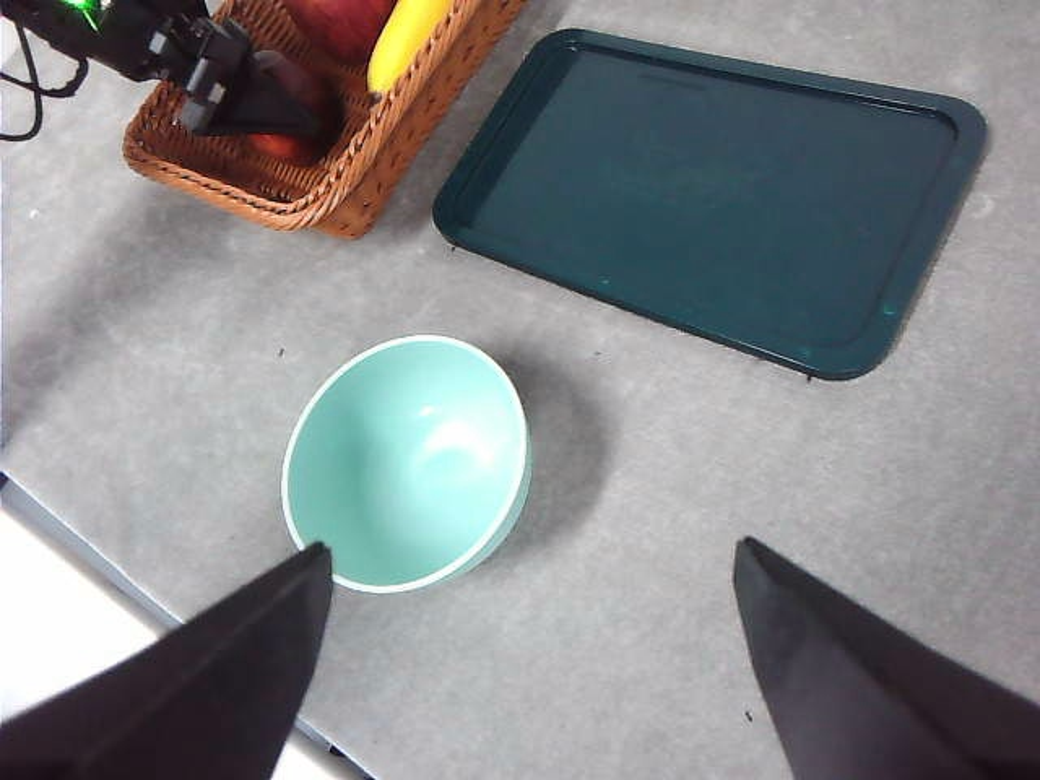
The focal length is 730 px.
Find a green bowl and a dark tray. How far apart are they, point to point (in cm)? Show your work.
Green bowl: at (407, 470), depth ≈ 37.5 cm
Dark tray: at (756, 207), depth ≈ 38.3 cm
Gap across the image ≈ 22.7 cm
Depth gap = 38.3 − 37.5 = 0.8 cm
Total distance = √(gap across the image² + depth gap²) = √(22.7² + 0.8²) = 22.7 cm
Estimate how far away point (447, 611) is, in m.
0.35
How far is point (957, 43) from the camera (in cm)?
38.8
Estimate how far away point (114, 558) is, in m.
0.42
